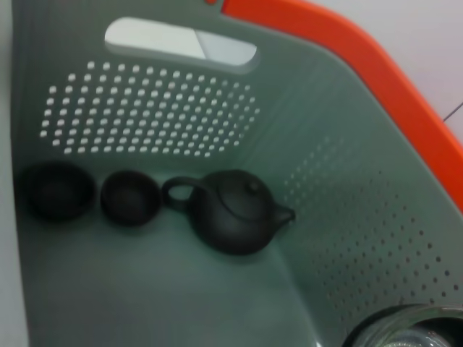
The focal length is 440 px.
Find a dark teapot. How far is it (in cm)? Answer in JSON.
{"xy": [234, 212], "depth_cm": 35.9}
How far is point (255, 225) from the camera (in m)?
0.363
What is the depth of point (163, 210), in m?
0.380
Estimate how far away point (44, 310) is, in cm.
28.8
